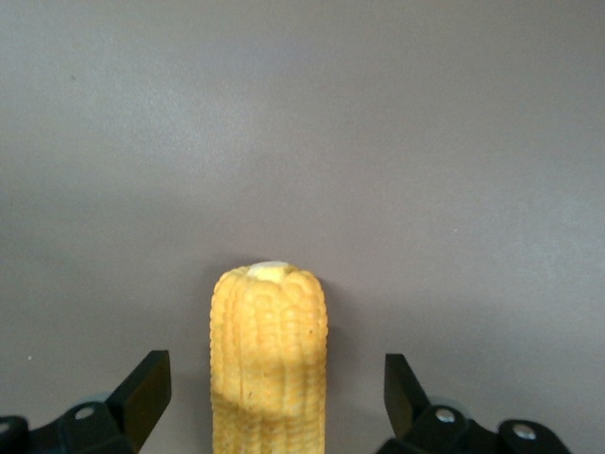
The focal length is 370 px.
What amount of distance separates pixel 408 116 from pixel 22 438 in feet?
0.613

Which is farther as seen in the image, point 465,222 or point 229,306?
point 465,222

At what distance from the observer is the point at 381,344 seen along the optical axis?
181 millimetres

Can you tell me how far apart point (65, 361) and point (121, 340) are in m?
0.032

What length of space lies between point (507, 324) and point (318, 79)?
15.2 cm

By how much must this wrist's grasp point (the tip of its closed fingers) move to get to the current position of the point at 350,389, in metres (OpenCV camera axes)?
(0.033, 0.021, 0.018)

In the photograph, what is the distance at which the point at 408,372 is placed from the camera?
5.10 inches

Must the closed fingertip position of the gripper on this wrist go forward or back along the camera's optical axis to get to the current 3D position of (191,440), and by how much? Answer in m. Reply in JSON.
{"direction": "forward", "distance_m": 0.022}

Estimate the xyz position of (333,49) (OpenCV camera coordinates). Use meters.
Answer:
(0.014, -0.088, 0.179)

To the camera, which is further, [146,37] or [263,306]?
[146,37]

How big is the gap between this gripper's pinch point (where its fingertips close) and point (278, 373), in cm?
2.3

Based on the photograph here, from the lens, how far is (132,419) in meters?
0.116

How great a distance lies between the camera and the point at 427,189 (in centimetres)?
17.9

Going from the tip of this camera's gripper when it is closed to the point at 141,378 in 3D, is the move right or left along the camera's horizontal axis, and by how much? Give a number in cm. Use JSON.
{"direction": "left", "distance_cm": 4.6}

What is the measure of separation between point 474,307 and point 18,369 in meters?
0.235

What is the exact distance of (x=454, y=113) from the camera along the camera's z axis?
0.177m

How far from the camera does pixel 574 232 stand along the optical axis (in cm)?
17.6

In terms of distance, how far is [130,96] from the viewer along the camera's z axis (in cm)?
18.4

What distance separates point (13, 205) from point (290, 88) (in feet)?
0.507

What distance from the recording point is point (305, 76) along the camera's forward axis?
18.0 centimetres

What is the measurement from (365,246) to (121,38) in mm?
161

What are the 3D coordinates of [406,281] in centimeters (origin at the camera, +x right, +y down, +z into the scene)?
(5.0, 2.6, 18.0)

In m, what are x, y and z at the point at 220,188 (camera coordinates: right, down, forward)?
(-0.042, -0.020, 0.183)

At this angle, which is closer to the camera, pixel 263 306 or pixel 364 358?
pixel 263 306

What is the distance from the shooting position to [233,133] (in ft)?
0.597
